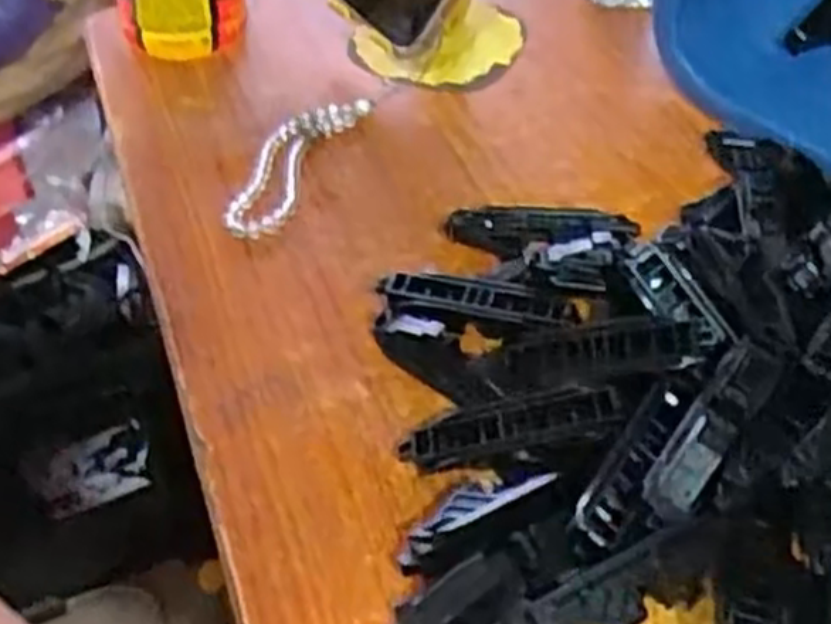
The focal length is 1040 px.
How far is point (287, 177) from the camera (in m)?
0.501
